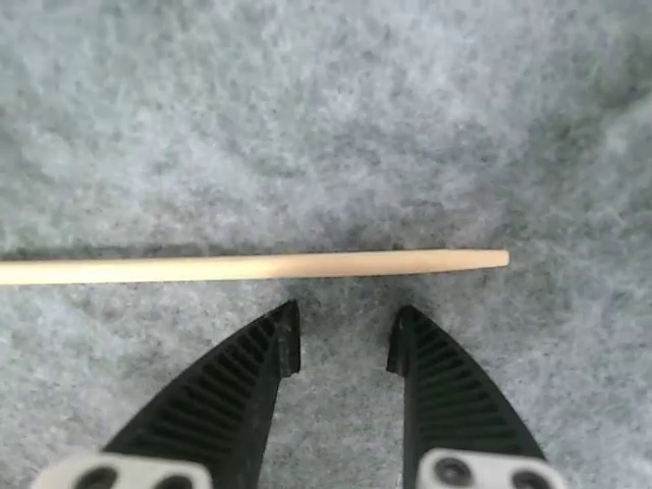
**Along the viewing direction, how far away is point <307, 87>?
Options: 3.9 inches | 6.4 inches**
3.9 inches

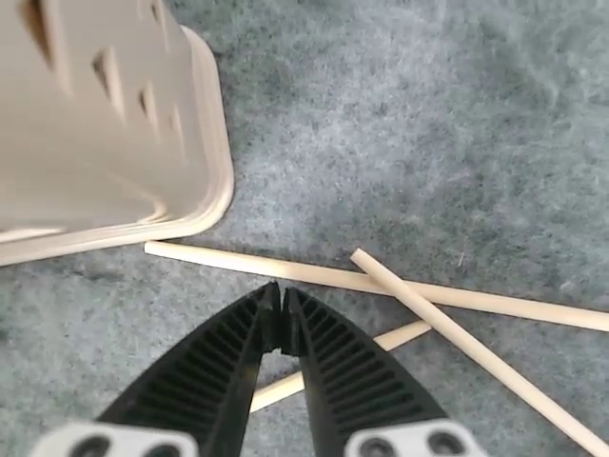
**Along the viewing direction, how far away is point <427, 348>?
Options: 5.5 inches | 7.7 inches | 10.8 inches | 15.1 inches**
5.5 inches

